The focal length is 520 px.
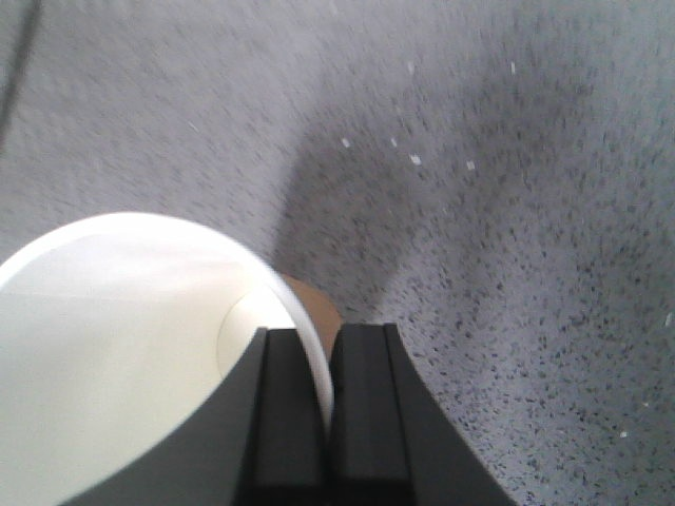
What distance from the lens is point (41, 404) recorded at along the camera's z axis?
12.7 centimetres

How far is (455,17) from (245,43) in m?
0.133

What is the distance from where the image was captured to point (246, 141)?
320 mm

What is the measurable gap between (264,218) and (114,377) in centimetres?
16.3

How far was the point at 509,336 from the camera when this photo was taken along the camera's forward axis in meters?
0.247

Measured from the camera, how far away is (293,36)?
1.085 ft

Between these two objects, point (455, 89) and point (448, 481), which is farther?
point (455, 89)

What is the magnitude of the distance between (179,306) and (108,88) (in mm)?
258

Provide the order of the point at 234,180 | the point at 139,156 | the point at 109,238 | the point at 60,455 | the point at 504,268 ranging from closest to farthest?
the point at 109,238 → the point at 60,455 → the point at 504,268 → the point at 234,180 → the point at 139,156

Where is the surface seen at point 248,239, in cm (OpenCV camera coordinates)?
(-4.6, 0.5, 30.2)

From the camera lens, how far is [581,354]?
0.236m

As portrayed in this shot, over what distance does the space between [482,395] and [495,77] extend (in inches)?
6.53

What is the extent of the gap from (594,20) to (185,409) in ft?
0.890

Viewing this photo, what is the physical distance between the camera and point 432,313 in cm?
25.9

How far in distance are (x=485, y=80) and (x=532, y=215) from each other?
8.0cm

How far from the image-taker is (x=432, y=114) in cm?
28.8

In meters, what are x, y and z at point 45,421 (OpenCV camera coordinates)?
(-0.068, 0.046, 0.127)

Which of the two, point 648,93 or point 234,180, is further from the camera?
point 234,180

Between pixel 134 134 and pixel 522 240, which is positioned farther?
pixel 134 134

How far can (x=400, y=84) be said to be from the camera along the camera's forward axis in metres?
0.299

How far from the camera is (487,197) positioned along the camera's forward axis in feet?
0.875

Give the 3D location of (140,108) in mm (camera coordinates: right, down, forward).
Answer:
(-125, -83, 351)

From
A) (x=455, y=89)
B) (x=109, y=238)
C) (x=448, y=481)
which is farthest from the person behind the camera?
(x=455, y=89)
